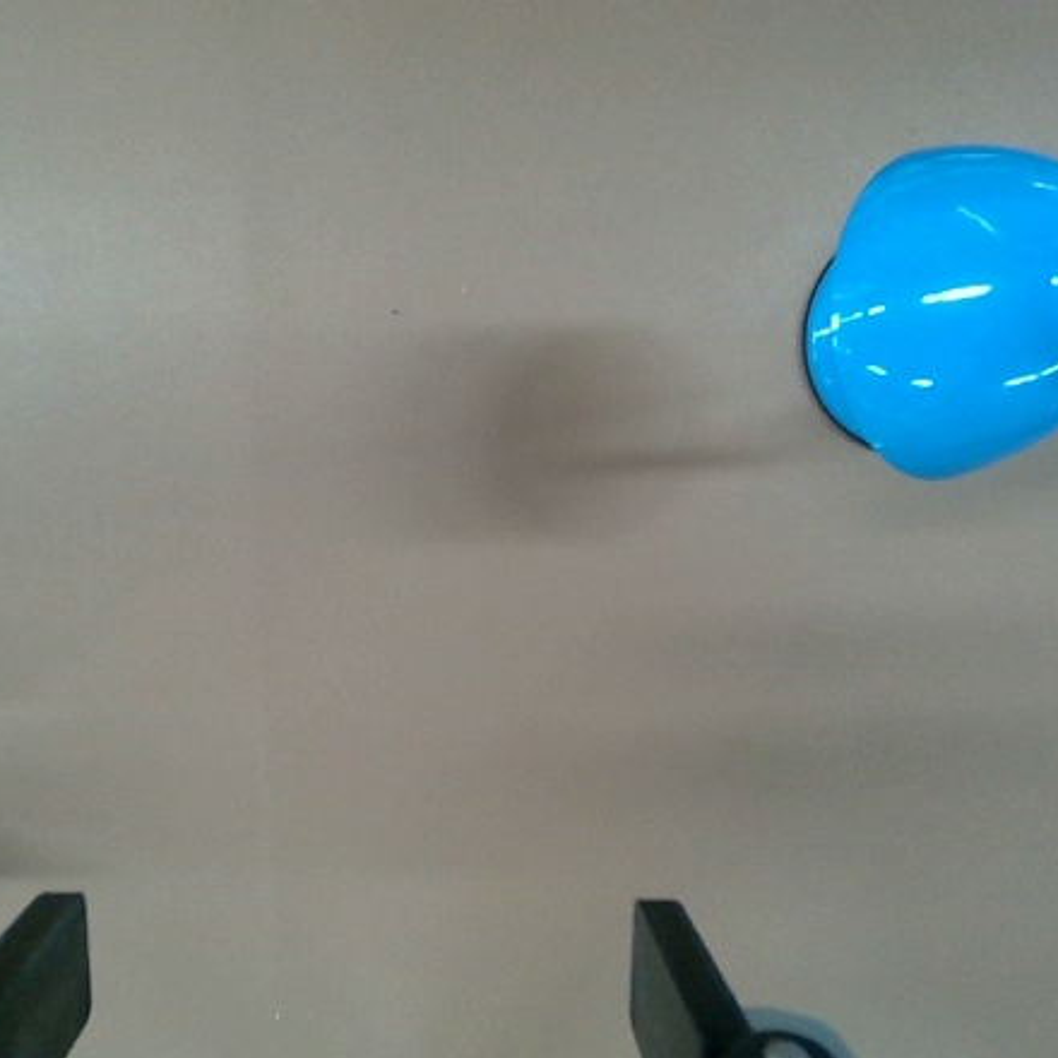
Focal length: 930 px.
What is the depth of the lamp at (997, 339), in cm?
32.1
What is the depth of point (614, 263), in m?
0.539
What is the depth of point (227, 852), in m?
0.604
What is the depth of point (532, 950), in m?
0.619
